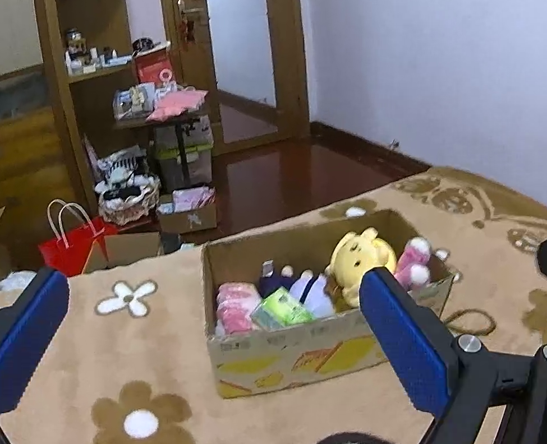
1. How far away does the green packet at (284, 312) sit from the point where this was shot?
It's 33.2 cm away.
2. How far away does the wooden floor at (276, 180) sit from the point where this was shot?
It's 187.2 cm away.
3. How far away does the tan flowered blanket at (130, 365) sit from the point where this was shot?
It's 36.3 cm away.
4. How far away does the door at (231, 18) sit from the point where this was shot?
It's 182.6 cm away.
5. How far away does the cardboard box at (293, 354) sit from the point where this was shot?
It's 29.3 cm away.
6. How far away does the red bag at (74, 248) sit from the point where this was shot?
It's 83.9 cm away.
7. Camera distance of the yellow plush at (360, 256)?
34.8 cm.
